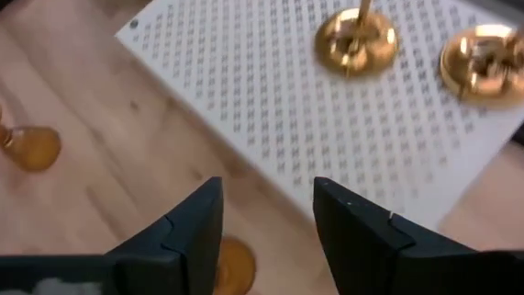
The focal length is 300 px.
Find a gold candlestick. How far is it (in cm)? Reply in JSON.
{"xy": [356, 39], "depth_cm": 23.3}
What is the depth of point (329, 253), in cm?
9.3
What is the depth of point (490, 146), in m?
0.207
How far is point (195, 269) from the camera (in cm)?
6.6
